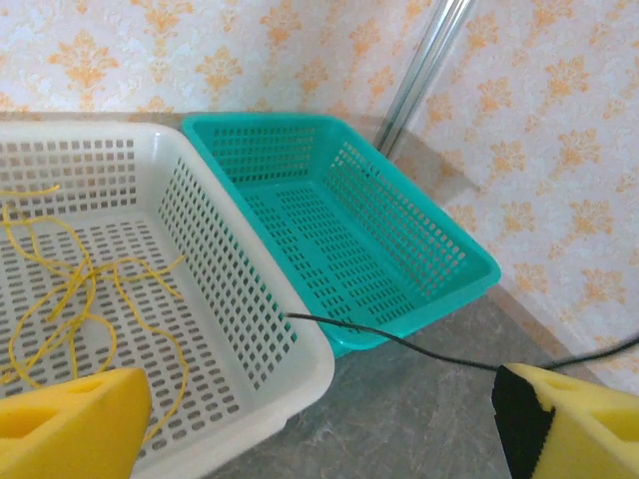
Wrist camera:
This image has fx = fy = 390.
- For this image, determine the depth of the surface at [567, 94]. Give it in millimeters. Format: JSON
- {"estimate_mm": 512}
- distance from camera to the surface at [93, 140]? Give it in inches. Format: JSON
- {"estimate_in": 15.7}
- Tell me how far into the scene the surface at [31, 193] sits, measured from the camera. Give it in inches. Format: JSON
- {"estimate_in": 15.3}
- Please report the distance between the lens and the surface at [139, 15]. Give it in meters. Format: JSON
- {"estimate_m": 0.380}
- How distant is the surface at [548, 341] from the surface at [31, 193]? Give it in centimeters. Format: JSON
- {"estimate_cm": 68.6}
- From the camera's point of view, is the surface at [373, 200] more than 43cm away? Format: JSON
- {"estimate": true}
